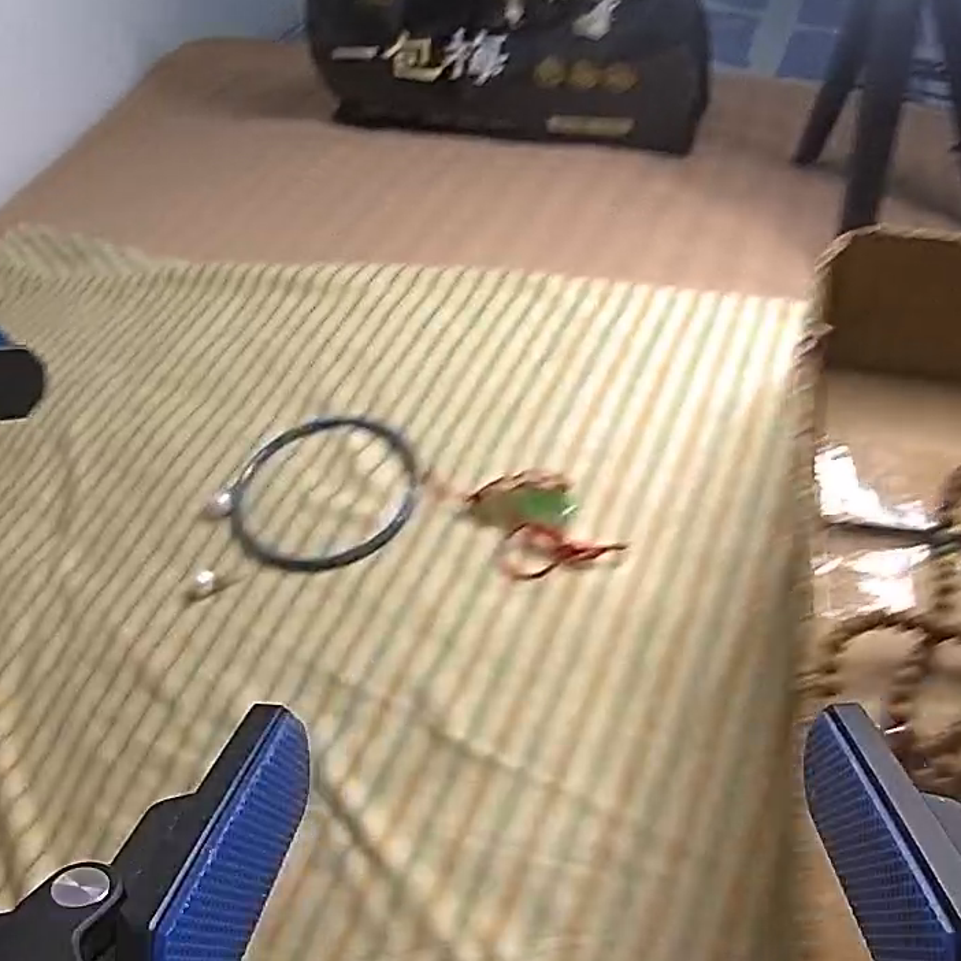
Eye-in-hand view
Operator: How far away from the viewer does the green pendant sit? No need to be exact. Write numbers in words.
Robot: two hundred seventy-nine millimetres
